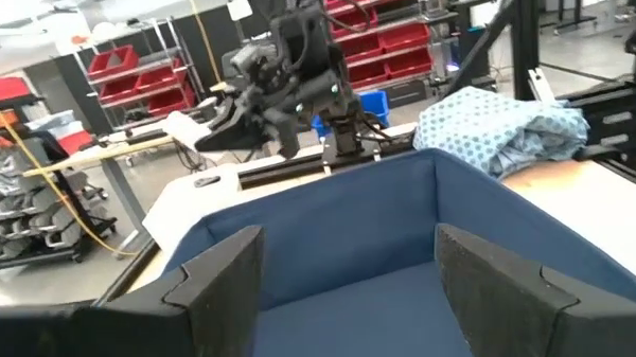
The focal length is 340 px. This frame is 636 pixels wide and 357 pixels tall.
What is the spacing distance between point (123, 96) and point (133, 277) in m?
4.617

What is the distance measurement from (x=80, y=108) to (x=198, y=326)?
576.2 centimetres

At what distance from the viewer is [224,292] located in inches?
2.90

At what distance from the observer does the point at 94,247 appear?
279.1 centimetres

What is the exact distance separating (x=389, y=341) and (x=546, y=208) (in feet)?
0.933

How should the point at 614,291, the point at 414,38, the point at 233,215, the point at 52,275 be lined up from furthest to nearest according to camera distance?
the point at 414,38 → the point at 52,275 → the point at 233,215 → the point at 614,291

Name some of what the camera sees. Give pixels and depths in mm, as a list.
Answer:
- basket (405, 265): 393 mm

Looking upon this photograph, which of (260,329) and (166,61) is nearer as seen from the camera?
(260,329)

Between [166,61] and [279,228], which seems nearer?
[279,228]

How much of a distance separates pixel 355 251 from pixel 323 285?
5.6 cm

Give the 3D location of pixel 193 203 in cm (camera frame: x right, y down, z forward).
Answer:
(-22.7, 4.7, 62.7)

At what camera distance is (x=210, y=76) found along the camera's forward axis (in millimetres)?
4708

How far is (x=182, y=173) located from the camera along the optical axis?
3640 mm

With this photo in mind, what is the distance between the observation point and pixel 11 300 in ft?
7.748

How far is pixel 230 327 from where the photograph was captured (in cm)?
7.8

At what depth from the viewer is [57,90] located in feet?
15.209

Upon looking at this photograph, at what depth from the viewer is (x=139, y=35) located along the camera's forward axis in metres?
4.509

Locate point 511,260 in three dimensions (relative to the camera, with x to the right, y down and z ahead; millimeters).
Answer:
(44, 19, 77)
